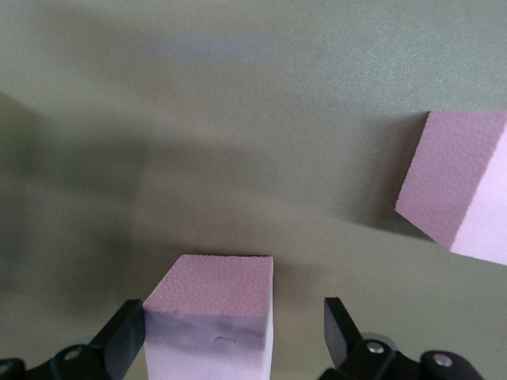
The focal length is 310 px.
Seen from the camera, the pink block at (208,312) lies at a depth of 13.6 cm.
To line the gripper up with the pink block at (208,312), it needs to move 1.0 cm to the left.
